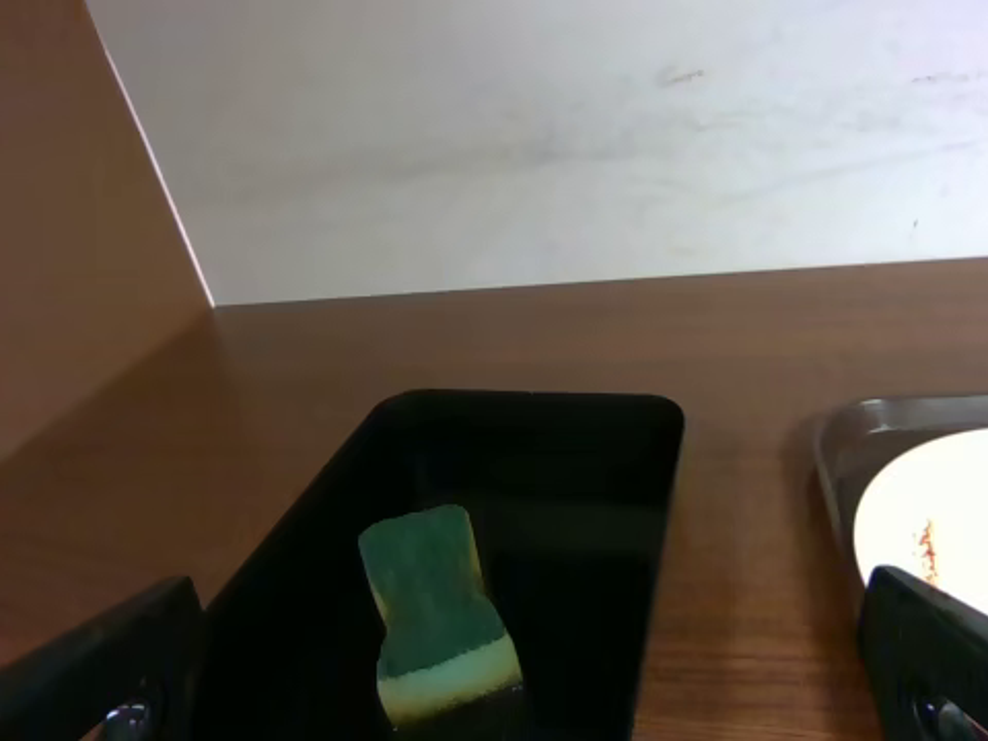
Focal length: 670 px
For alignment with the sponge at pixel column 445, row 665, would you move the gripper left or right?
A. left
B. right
A

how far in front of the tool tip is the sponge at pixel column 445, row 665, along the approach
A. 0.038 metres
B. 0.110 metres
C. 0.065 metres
B

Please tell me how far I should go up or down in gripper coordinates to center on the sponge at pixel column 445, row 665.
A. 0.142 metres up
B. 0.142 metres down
B

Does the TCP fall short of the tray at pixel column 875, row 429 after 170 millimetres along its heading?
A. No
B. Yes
B

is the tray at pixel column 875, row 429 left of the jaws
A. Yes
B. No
B

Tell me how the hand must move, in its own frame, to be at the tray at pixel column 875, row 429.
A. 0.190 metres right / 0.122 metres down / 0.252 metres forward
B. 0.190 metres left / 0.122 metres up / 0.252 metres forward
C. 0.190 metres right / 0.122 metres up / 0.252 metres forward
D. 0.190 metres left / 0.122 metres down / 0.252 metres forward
A

